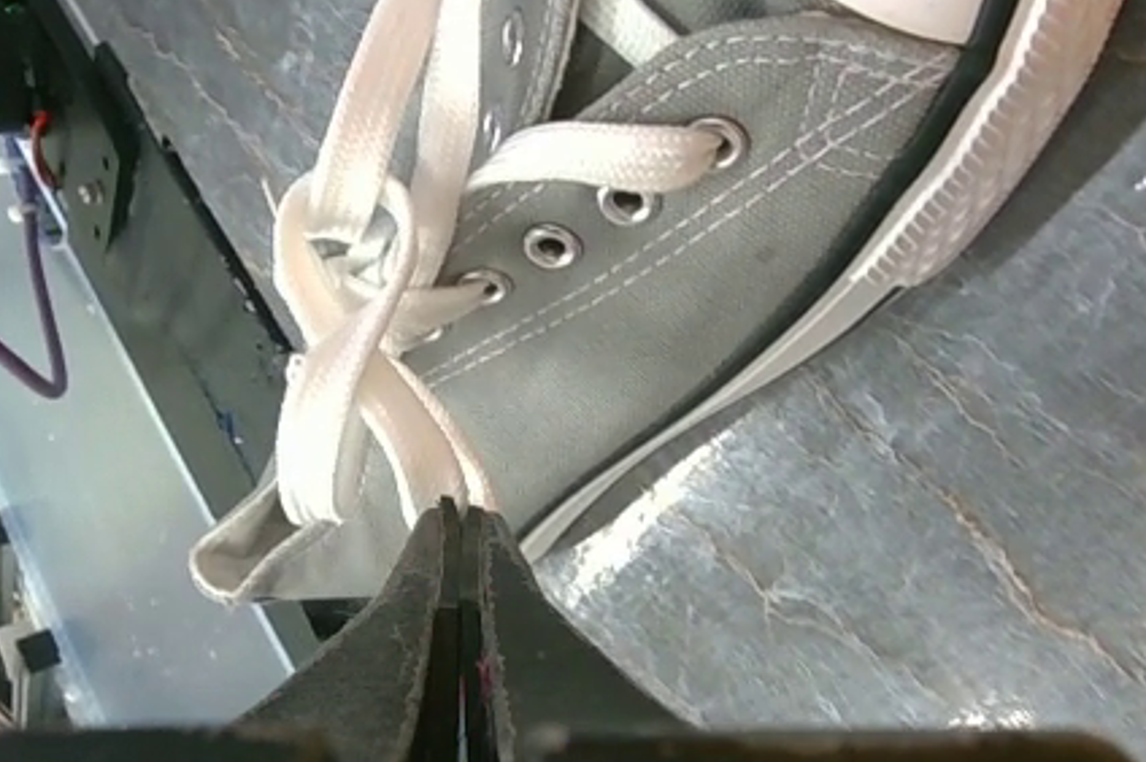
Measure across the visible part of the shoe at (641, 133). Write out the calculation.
Physical span ≈ 9.3 cm
Edge pixels: (379, 5), (933, 275)
Apparent span = √((933 - 379)² + (275 - 5)²) = 616 px
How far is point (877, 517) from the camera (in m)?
0.194
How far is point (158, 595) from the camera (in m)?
0.552
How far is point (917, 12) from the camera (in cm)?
12.7
